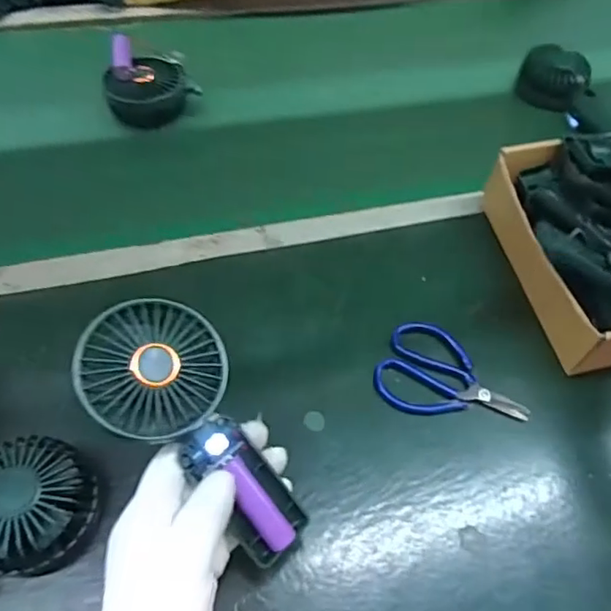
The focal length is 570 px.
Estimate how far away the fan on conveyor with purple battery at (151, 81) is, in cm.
65.2
